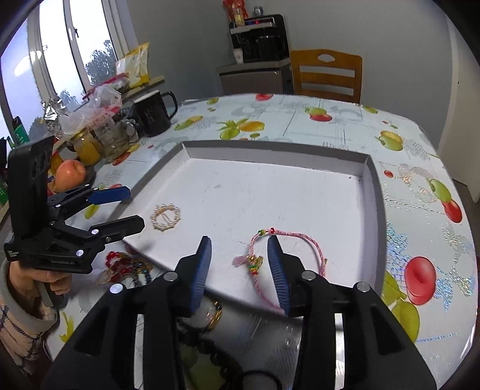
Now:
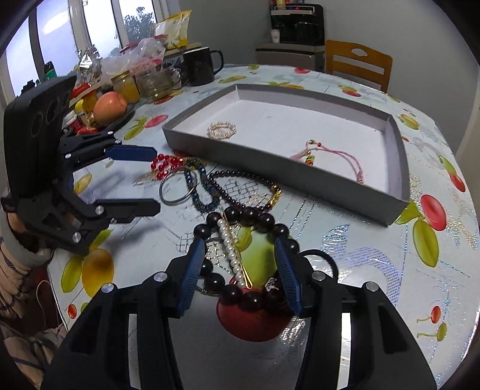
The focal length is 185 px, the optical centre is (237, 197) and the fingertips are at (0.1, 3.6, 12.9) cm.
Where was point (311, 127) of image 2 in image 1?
[267, 195]
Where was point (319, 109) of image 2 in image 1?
[279, 161]
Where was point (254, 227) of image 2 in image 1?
[198, 348]
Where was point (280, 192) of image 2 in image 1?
[220, 311]
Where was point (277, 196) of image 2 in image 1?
[217, 318]
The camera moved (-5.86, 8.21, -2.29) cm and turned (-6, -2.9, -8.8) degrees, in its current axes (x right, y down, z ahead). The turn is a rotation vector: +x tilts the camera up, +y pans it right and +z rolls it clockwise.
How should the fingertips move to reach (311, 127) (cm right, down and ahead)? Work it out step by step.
Same point in image 1: (267, 195)
Lens distortion: too large to triangulate
Estimated depth: about 23.7 cm
Right of the camera: about 10.7 cm
Down from the camera: about -9.9 cm
From the fingertips = (right, down, depth) - fingertips = (10.7, -9.9, 23.7) - (0.1, 3.6, 12.9) = (10.6, -13.5, 10.8) cm
Between the fingers? no
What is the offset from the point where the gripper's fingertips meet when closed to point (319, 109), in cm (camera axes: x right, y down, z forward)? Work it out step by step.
Same point in image 1: (279, 161)
Lens distortion: too large to triangulate
Estimated depth: about 26.2 cm
Right of the camera: about 13.7 cm
Down from the camera: about -14.6 cm
From the fingertips = (right, down, depth) - fingertips = (13.7, -14.6, 26.2) - (0.1, 3.6, 12.9) = (13.6, -18.2, 13.3) cm
Between the fingers? no
